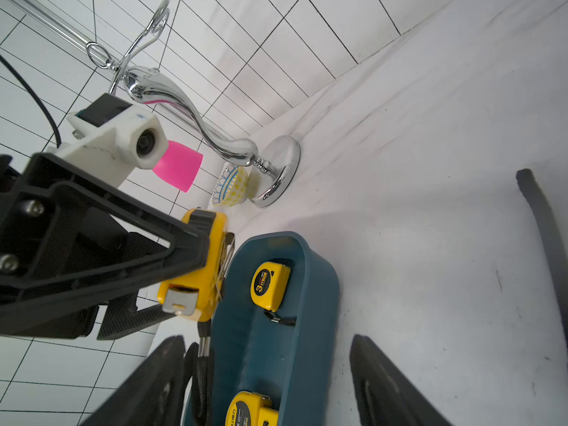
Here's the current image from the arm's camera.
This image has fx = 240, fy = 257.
In this picture, how far from the camera is the point at [529, 344]?
Answer:
I'd estimate 15.5 centimeters.
Which of the point at [543, 20] or the point at [505, 261] is the shorter distance from the camera?
Answer:
It looks like the point at [505, 261] is nearer.
Which has the larger depth value, the point at [80, 394] or the point at [405, 110]?
Answer:
The point at [80, 394] is further.
In this picture, how far from the camera is the point at [157, 49]?
Answer:
That's 59.1 centimeters.
Between the point at [405, 110] and the point at [529, 344], what's the distance?
Answer:
Close to 24.4 centimeters.
Taking depth into account, what's the distance between the point at [505, 261] and the point at [514, 192]?
Answer:
My estimate is 5.1 centimeters.
So how far away from us is the point at [514, 192] in this picture?
Answer:
19.1 centimeters.
